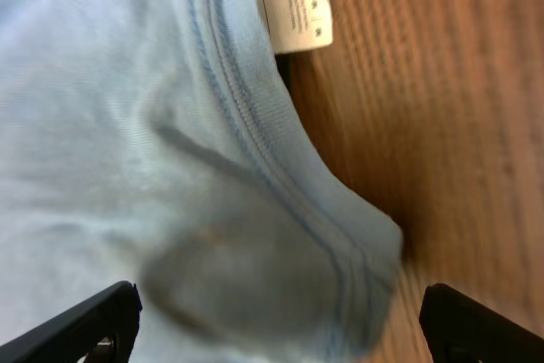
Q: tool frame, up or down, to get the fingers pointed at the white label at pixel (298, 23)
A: Up
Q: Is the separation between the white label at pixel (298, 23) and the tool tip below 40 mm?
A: No
